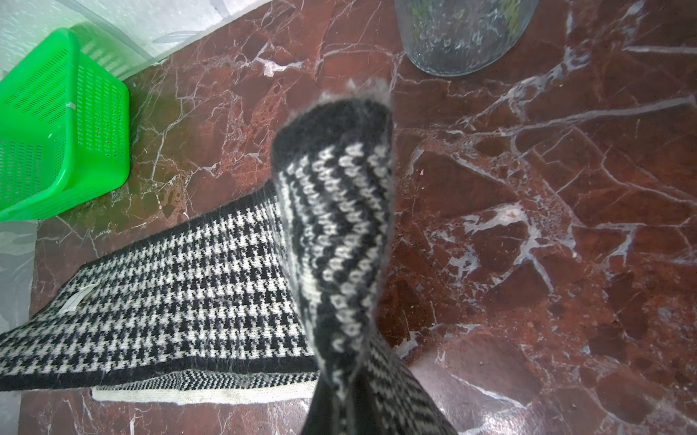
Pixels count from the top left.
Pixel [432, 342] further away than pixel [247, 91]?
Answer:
no
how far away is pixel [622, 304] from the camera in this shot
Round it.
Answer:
19 centimeters
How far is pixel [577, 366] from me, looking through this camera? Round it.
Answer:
20 centimeters
